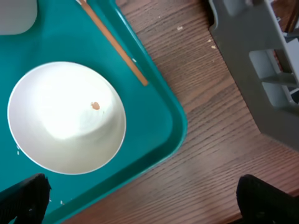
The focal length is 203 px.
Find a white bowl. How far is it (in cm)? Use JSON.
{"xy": [66, 118], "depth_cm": 24.8}
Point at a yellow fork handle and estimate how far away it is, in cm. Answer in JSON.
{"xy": [113, 43], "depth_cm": 22.5}
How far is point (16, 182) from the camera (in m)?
0.273
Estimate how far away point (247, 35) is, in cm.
16.8
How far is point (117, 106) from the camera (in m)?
0.229
